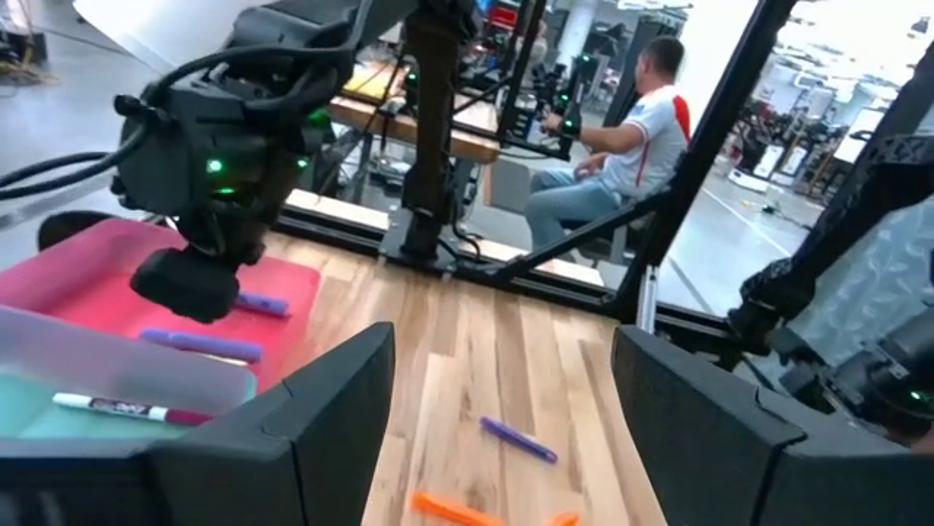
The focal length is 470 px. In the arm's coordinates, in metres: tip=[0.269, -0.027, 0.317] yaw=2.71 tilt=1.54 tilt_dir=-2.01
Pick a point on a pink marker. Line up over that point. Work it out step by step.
Pink marker: at (132, 409)
Where the gripper would land: below the picture
Gap right in the picture ≈ -0.235 m
Gap up in the picture ≈ 0.233 m
Picture right, in the arm's axes = (cos(yaw), sin(yaw)) = (cos(2.71), sin(2.71)) = (-0.908, 0.418)
Picture up, in the arm's axes = (-sin(yaw), cos(yaw)) = (-0.418, -0.908)
Move = gap right × picture right + gap up × picture up = -0.235 × (-0.908, 0.418) + 0.233 × (-0.418, -0.908) = (0.116, -0.310) m
Goal = tip + move = (0.269, -0.027) + (0.116, -0.310) = (0.385, -0.337) m
Distance to move = √(0.116² + (-0.310)²) = 0.331 m
Already lined up (within 0.02 m)? 0.331 ≥ 0.02, so no
